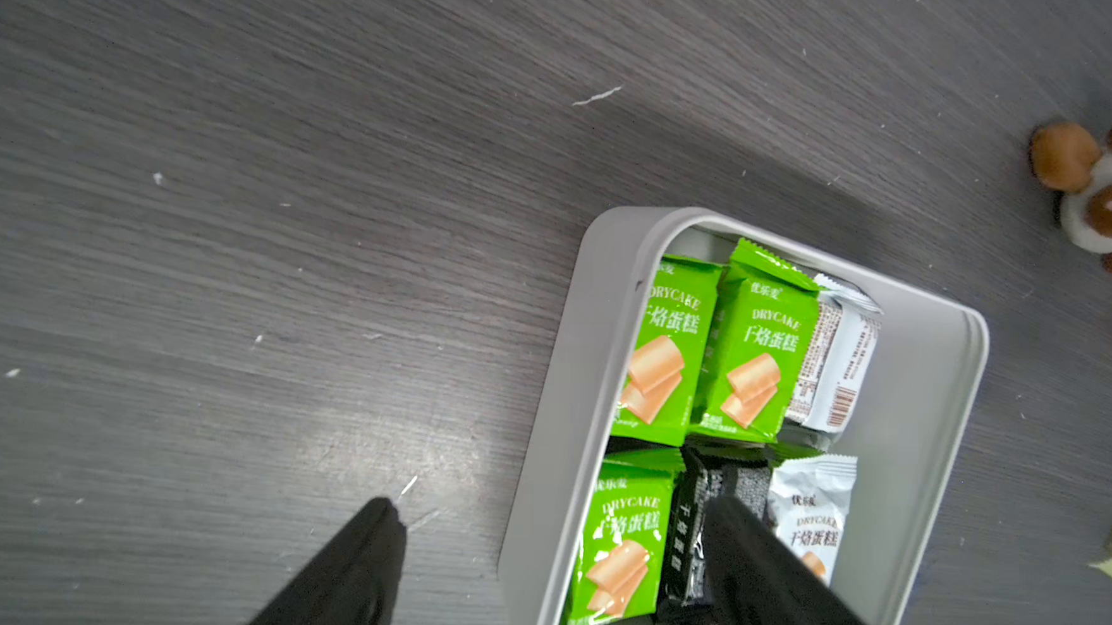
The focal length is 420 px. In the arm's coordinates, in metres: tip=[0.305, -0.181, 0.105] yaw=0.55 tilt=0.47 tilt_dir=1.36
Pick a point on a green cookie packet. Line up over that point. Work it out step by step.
Green cookie packet: pixel (767, 311)
Spot straight below the gripper: (468, 385)
Offset right in the image ≈ 0.124 m
Offset up in the image ≈ 0.027 m
Image right, in the arm's axes = (cos(yaw), sin(yaw)) = (cos(0.55), sin(0.55)) = (0.853, 0.523)
Image up, in the arm's axes = (-sin(yaw), cos(yaw)) = (-0.523, 0.853)
Move = offset right · image right + offset up · image up = 0.124 · (0.853, 0.523) + 0.027 · (-0.523, 0.853) = (0.092, 0.088) m
Target = tip + move = (0.305, -0.181) + (0.092, 0.088) = (0.397, -0.093) m
Distance to move = √(0.092² + 0.088²) = 0.127 m
Already lined up (within 0.02 m)? 0.127 ≥ 0.02, so no
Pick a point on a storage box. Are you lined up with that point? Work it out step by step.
Storage box: pixel (927, 366)
Spot straight below the gripper: (468, 385)
Offset right in the image ≈ 0.221 m
Offset up in the image ≈ -0.004 m
Image right, in the arm's axes = (cos(yaw), sin(yaw)) = (cos(0.55), sin(0.55)) = (0.853, 0.523)
Image up, in the arm's axes = (-sin(yaw), cos(yaw)) = (-0.523, 0.853)
Move = offset right · image right + offset up · image up = 0.221 · (0.853, 0.523) + (-0.004) · (-0.523, 0.853) = (0.191, 0.112) m
Target = tip + move = (0.305, -0.181) + (0.191, 0.112) = (0.496, -0.069) m
Distance to move = √(0.191² + 0.112²) = 0.221 m
Lined up (within 0.02 m)? 0.221 ≥ 0.02, so no
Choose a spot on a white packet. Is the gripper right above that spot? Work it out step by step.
White packet: pixel (809, 482)
Spot straight below the gripper: (468, 385)
Offset right in the image ≈ 0.160 m
Offset up in the image ≈ -0.055 m
Image right, in the arm's axes = (cos(yaw), sin(yaw)) = (cos(0.55), sin(0.55)) = (0.853, 0.523)
Image up, in the arm's axes = (-sin(yaw), cos(yaw)) = (-0.523, 0.853)
Move = offset right · image right + offset up · image up = 0.160 · (0.853, 0.523) + (-0.055) · (-0.523, 0.853) = (0.165, 0.037) m
Target = tip + move = (0.305, -0.181) + (0.165, 0.037) = (0.470, -0.144) m
Distance to move = √(0.165² + 0.037²) = 0.169 m
Lined up (within 0.02 m)? 0.169 ≥ 0.02, so no
